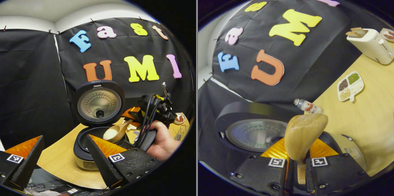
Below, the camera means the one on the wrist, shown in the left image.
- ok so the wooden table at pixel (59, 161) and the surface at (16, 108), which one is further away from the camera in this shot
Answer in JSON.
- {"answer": "surface at (16, 108)"}
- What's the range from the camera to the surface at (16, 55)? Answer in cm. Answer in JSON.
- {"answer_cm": 47.0}
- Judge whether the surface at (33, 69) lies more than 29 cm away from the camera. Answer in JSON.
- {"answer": true}
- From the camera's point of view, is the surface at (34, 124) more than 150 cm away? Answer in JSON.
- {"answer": false}
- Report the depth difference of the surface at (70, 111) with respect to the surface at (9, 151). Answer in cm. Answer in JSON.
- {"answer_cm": 106.7}
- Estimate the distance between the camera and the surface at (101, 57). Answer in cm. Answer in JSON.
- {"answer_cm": 87.2}
